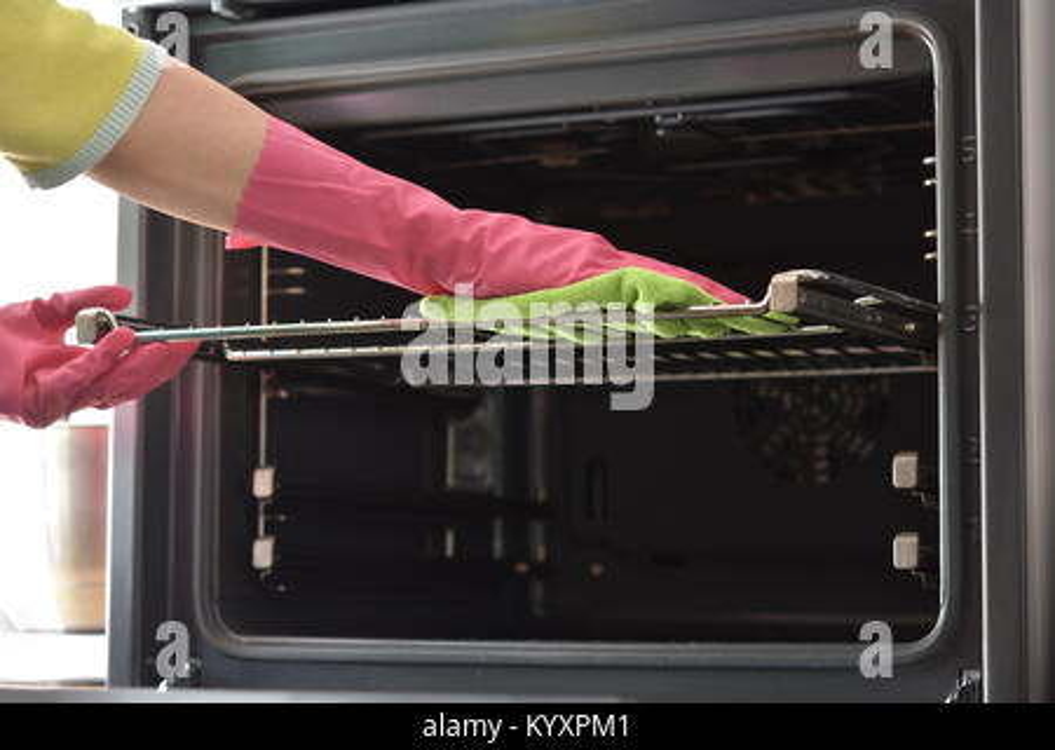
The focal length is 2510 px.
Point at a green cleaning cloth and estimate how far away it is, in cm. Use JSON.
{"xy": [603, 296], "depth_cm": 132.4}
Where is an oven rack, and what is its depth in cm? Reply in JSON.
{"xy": [802, 348], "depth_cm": 155.1}
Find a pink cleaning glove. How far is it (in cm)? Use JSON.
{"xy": [416, 230], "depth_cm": 137.9}
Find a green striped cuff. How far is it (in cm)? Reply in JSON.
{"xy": [109, 125], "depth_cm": 134.6}
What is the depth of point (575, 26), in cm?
149.1
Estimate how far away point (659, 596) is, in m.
1.944
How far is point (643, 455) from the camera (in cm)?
197.6
